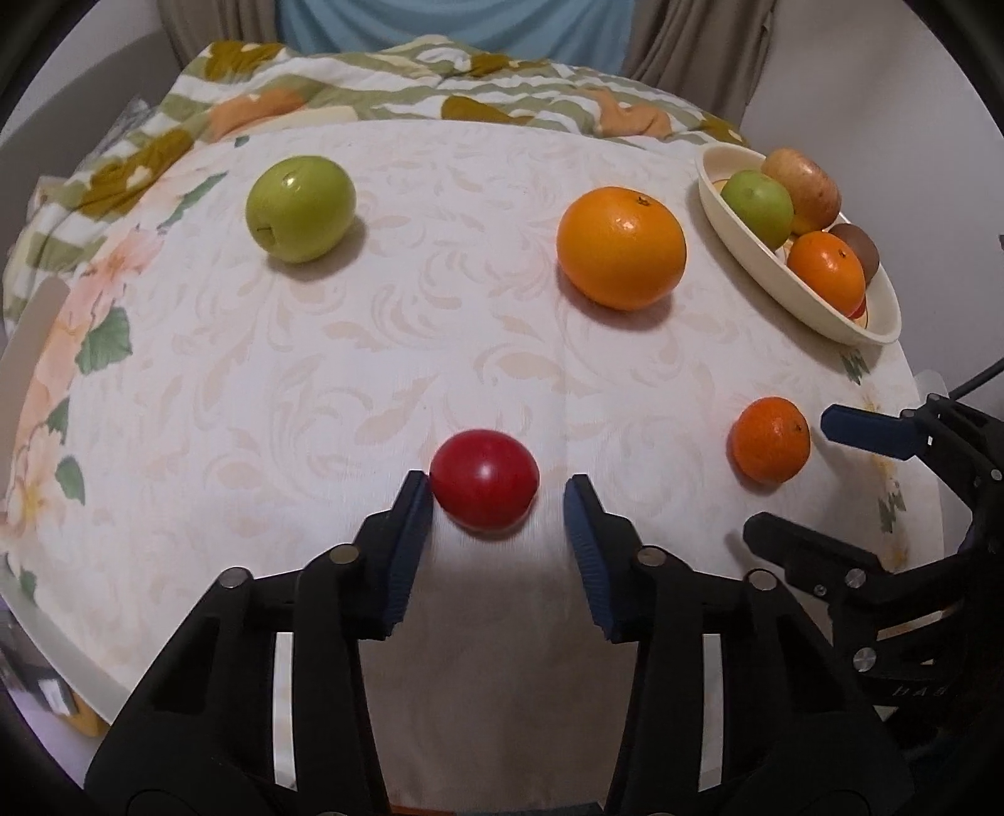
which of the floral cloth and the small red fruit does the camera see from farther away The floral cloth.
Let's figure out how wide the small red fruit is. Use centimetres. 3.2 centimeters.
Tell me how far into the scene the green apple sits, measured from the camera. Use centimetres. 13.7 centimeters.
